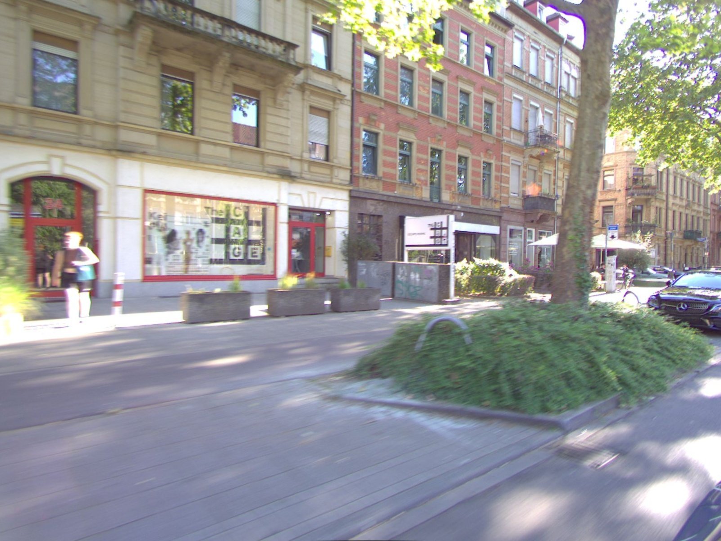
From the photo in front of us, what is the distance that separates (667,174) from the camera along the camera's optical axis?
146ft

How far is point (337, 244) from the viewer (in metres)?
19.2

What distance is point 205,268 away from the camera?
52.6 feet

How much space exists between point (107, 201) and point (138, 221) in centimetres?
100

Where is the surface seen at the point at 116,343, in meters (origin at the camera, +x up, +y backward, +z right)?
(-1.10, -7.07, -3.82)

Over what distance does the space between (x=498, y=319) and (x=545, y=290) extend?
1.02 m

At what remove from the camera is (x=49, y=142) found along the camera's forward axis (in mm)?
12629

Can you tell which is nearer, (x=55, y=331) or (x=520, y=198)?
(x=55, y=331)

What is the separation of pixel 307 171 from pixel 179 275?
631 centimetres

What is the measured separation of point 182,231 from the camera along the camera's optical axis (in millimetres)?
15400

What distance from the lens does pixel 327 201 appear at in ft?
61.5

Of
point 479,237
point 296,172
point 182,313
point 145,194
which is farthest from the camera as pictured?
point 479,237

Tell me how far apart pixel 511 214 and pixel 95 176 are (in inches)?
868

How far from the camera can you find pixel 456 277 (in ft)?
57.9

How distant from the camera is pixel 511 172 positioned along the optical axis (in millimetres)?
27204

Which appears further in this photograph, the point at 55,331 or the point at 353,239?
the point at 353,239

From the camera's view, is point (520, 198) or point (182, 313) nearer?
point (182, 313)

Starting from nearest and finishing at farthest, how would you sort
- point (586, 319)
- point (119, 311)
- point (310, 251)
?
point (586, 319)
point (119, 311)
point (310, 251)

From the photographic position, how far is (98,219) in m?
13.6

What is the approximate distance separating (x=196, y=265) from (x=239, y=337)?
900 centimetres

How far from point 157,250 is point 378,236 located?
9.80m

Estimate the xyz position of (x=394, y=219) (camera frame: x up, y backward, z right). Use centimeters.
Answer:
(232, -2115, 161)

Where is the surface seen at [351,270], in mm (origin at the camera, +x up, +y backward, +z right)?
(-9, -18741, -377)
